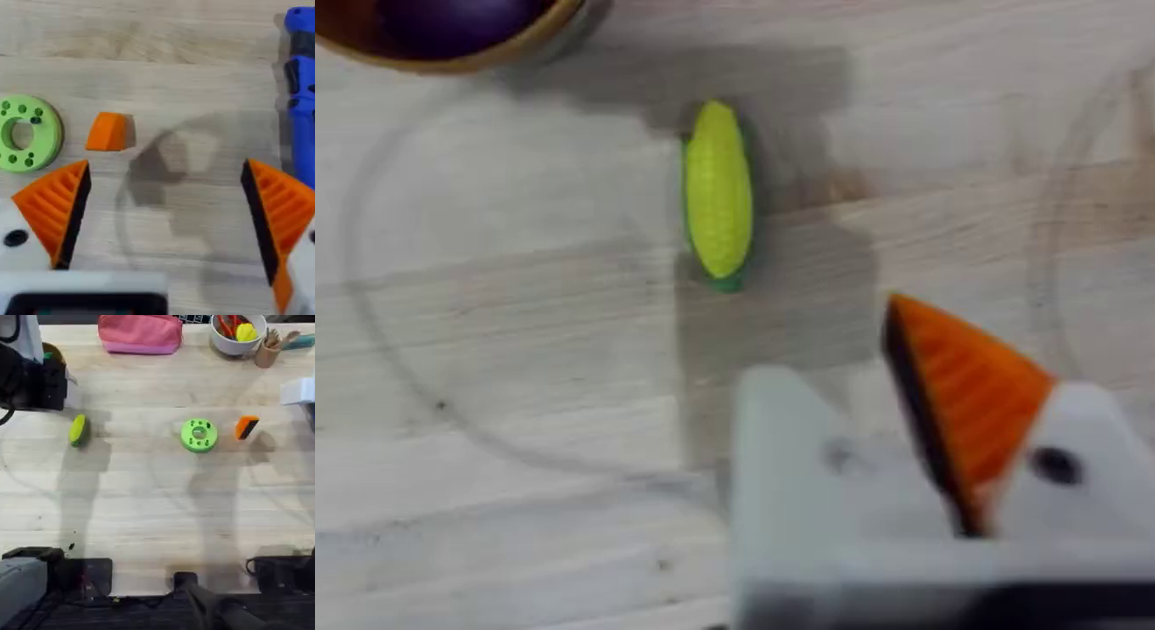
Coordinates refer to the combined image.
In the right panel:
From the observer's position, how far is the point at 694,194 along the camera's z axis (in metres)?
0.32

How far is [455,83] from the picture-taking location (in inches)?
12.83

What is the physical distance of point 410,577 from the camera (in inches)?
13.99

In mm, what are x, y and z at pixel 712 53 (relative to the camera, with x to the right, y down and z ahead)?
(-12, -138, 337)

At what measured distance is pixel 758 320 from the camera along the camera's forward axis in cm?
35.7

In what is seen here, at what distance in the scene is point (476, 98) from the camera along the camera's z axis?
0.33m

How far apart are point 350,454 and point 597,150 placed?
214mm

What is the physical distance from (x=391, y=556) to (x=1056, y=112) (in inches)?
17.58

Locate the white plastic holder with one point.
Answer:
(817, 482)

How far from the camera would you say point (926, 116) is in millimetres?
351

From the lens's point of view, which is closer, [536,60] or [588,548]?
[536,60]

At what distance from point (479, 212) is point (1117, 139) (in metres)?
0.35

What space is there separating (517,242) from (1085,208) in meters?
0.32

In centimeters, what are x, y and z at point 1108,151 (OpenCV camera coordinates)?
(21.0, -9.2, 36.3)

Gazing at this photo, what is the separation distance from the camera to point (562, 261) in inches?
13.50

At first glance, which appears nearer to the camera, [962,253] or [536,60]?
[536,60]

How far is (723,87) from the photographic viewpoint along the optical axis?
13.36 inches
